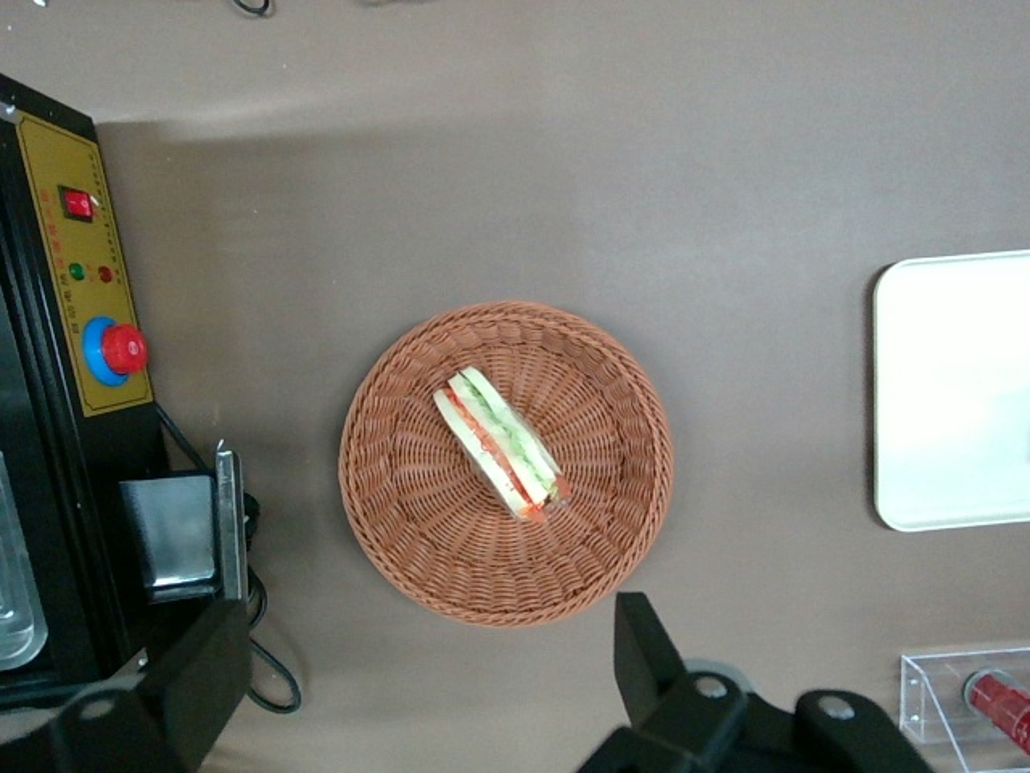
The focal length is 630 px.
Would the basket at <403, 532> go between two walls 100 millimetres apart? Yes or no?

No

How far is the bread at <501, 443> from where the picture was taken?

About 50.6 centimetres

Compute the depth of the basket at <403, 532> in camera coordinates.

About 58.6 centimetres

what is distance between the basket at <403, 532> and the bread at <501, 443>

About 15.3 centimetres

